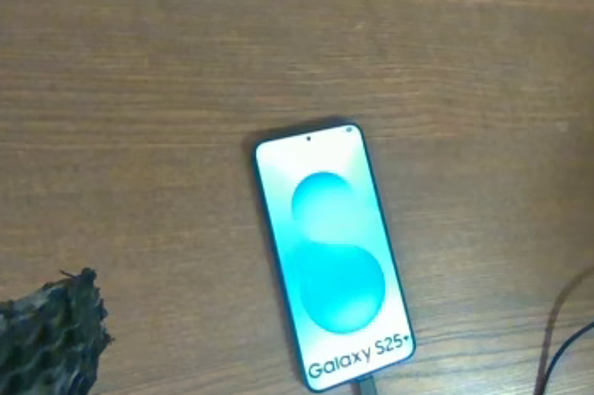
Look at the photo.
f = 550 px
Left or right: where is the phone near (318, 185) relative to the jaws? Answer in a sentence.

Relative to the gripper, the phone near (318, 185) is on the left.

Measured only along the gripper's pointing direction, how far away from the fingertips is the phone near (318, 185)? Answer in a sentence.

The phone near (318, 185) lies ahead of the gripper tips, along the gripper axis, by 0.230 m.

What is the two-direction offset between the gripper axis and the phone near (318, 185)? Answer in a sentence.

To line the gripper up with the phone near (318, 185) in its own frame, it should move 0.030 m to the left and 0.122 m down.

